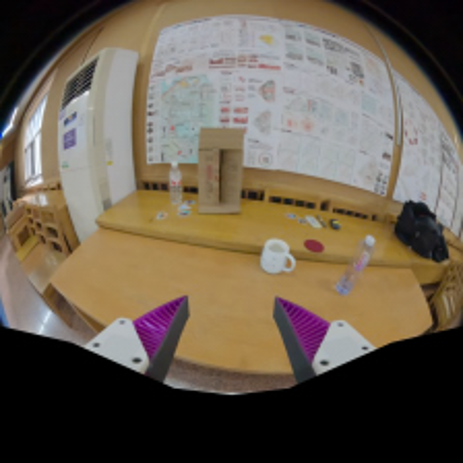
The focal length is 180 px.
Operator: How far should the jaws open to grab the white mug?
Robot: ~4.2 in
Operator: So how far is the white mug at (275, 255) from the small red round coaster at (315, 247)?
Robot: ~9.3 in
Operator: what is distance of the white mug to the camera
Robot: ~22.5 in
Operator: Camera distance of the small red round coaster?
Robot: ~27.3 in
